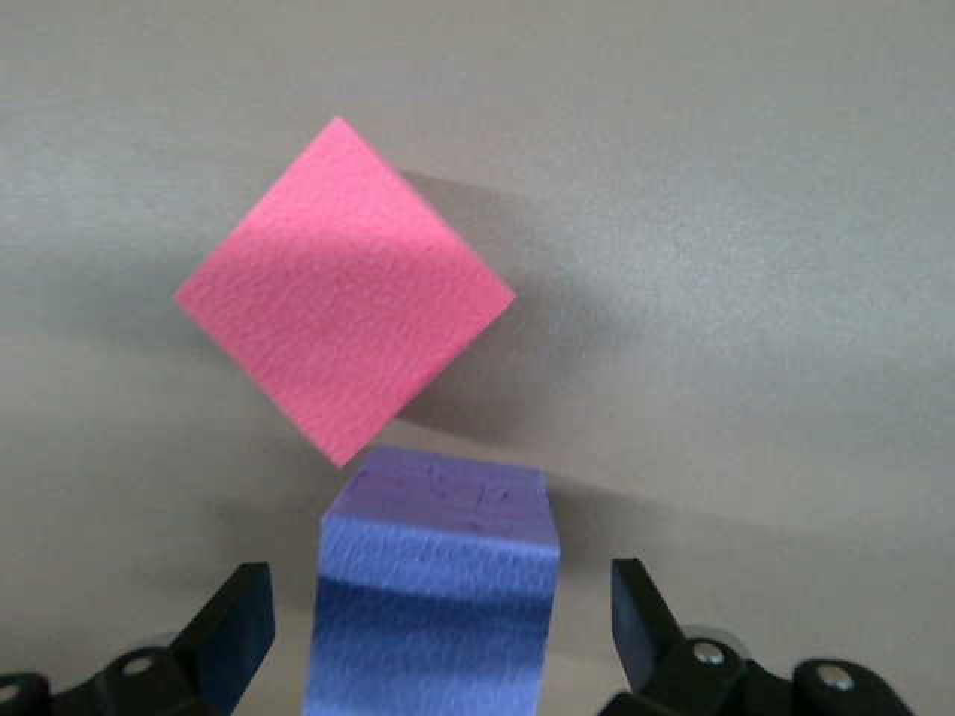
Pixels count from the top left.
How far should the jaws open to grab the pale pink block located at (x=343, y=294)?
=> That'd be about 5.9 cm.
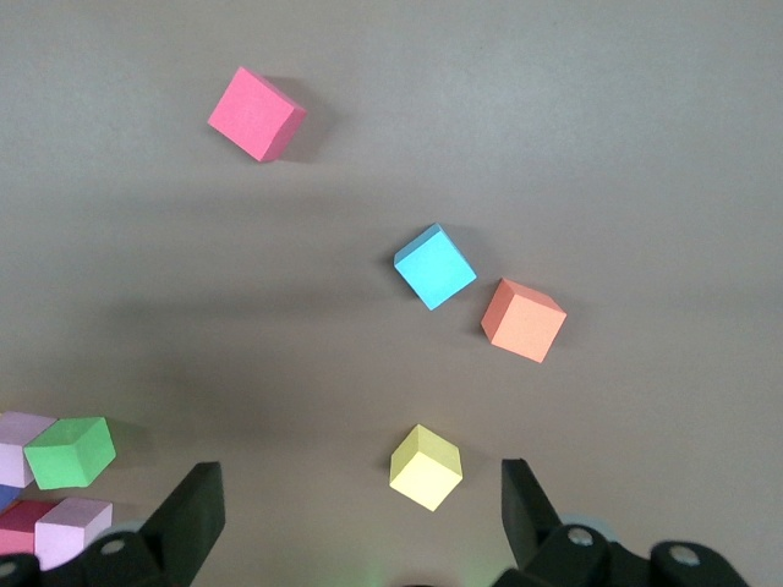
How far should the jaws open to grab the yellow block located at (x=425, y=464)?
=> That'd be about 8.2 cm.
